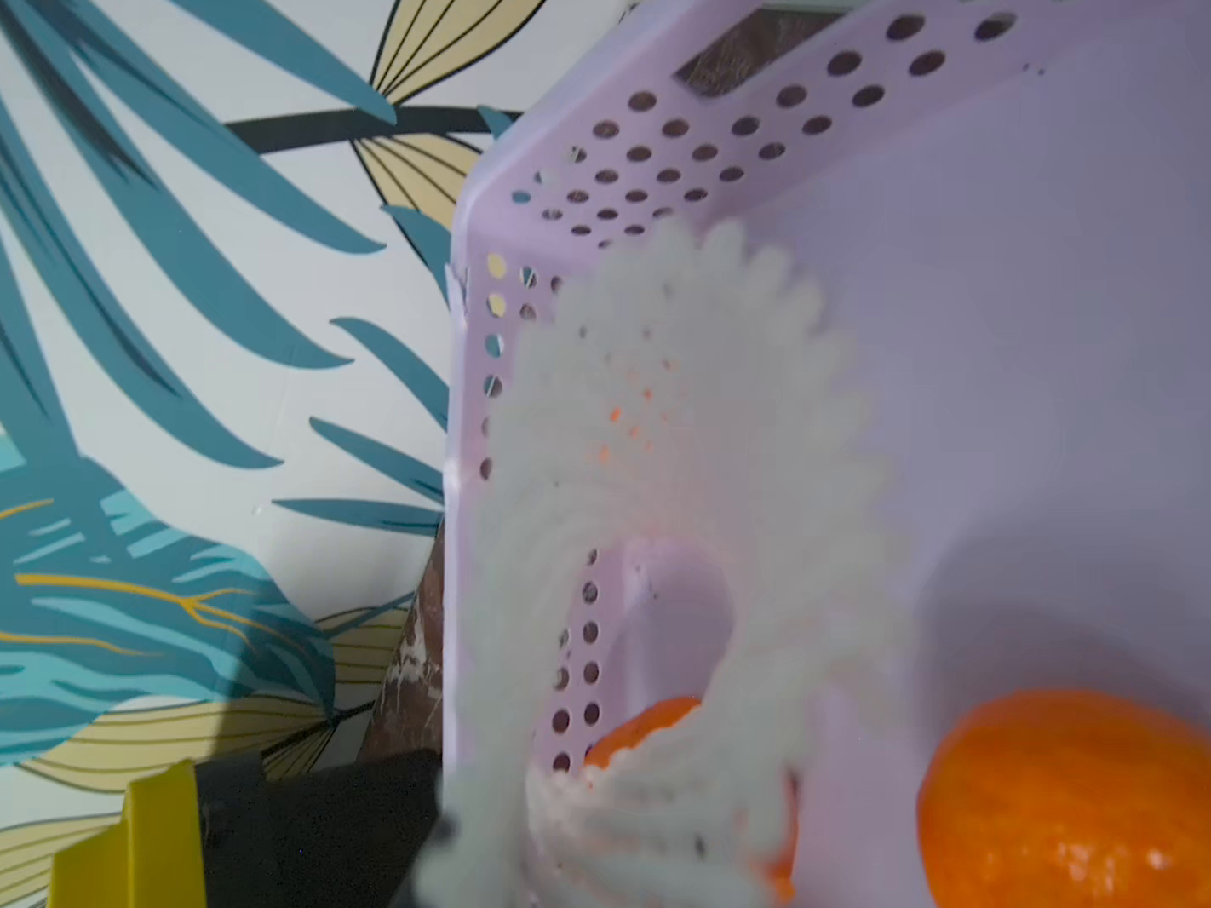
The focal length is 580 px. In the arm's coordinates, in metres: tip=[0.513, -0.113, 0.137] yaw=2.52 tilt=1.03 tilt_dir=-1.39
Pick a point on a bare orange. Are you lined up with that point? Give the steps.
Bare orange: at (1127, 863)
Where the gripper would land if lowered vertically: (881, 702)
Offset right in the picture ≈ 0.056 m
Offset up in the picture ≈ -0.011 m
Picture right, in the arm's axes = (cos(yaw), sin(yaw)) = (cos(2.52), sin(2.52)) = (-0.813, 0.582)
Picture up, in the arm's axes = (-sin(yaw), cos(yaw)) = (-0.582, -0.813)
Move = offset right · picture right + offset up · picture up = 0.056 · (-0.813, 0.582) + (-0.011) · (-0.582, -0.813) = (-0.039, 0.042) m
Target = tip + move = (0.513, -0.113) + (-0.039, 0.042) = (0.474, -0.071) m
Distance to move = √((-0.039)² + 0.042²) = 0.057 m
Lined up (within 0.02 m)? 0.057 ≥ 0.02, so no
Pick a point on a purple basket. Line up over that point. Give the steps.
Purple basket: at (1081, 195)
Where the gripper would land if lowered vertically: (881, 702)
Offset right in the picture ≈ 0.059 m
Offset up in the picture ≈ 0.121 m
Picture right, in the arm's axes = (cos(yaw), sin(yaw)) = (cos(2.52), sin(2.52)) = (-0.813, 0.582)
Picture up, in the arm's axes = (-sin(yaw), cos(yaw)) = (-0.582, -0.813)
Move = offset right · picture right + offset up · picture up = 0.059 · (-0.813, 0.582) + 0.121 · (-0.582, -0.813) = (-0.118, -0.064) m
Target = tip + move = (0.513, -0.113) + (-0.118, -0.064) = (0.395, -0.177) m
Distance to move = √((-0.118)² + (-0.064)²) = 0.134 m
Lined up before moving (within 0.02 m)? 0.134 ≥ 0.02, so no
